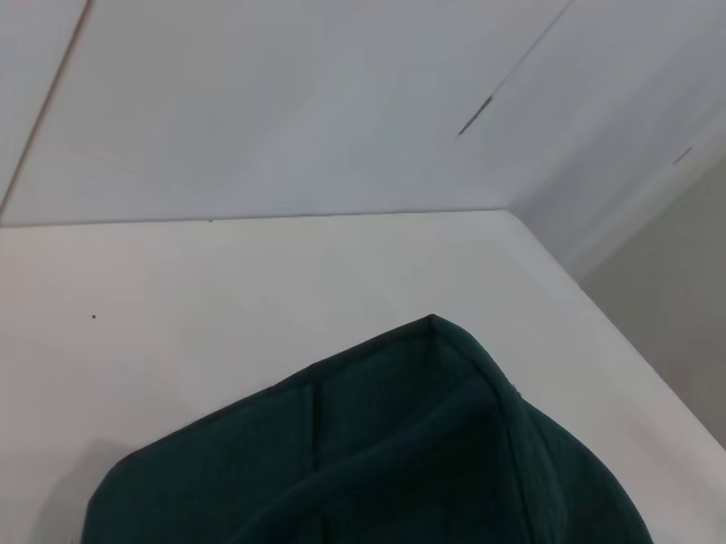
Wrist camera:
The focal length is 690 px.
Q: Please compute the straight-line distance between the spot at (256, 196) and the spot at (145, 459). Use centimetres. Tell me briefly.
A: I'd say 23.6 cm.
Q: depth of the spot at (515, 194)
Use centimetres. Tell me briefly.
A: 84.6 cm.
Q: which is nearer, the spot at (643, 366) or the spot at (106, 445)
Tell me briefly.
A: The spot at (106, 445) is nearer.
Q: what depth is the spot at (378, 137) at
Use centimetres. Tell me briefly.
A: The camera is 54.4 cm from the spot at (378, 137).
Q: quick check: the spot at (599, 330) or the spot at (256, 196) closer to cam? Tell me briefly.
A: Looks like the spot at (256, 196).
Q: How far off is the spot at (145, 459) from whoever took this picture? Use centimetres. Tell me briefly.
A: Roughly 33.3 cm.
